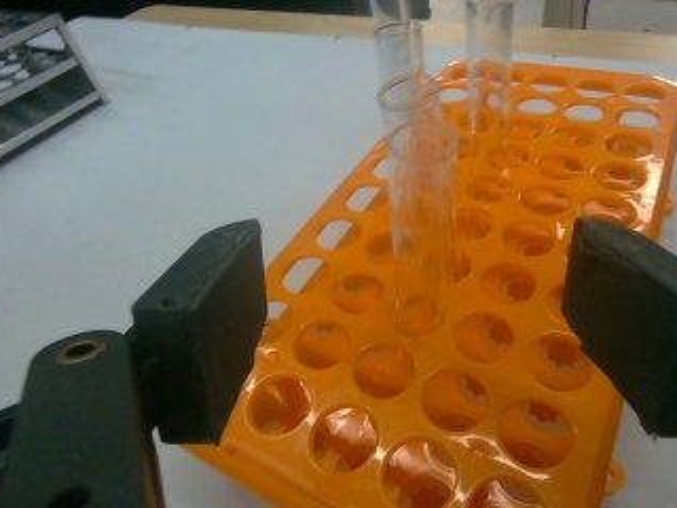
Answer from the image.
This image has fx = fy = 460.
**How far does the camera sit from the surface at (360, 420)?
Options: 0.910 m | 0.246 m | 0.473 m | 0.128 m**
0.128 m

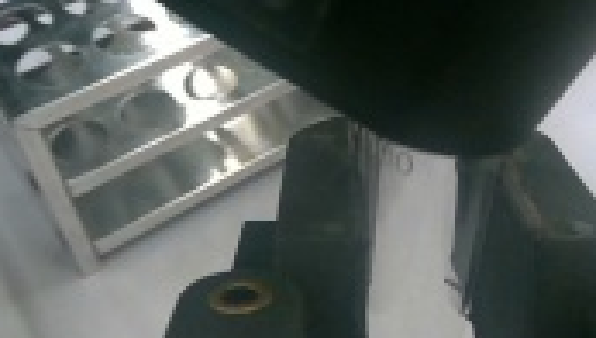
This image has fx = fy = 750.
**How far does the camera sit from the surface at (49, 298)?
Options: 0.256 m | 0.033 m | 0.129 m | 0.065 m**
0.256 m

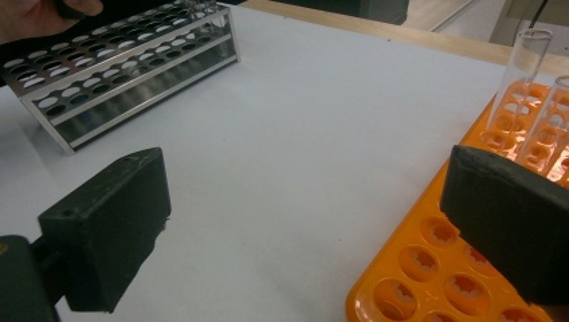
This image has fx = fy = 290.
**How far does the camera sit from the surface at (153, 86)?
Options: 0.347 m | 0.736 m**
0.347 m

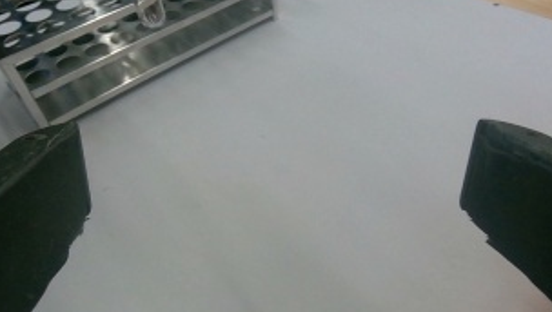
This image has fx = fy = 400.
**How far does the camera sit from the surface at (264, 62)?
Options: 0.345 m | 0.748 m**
0.345 m

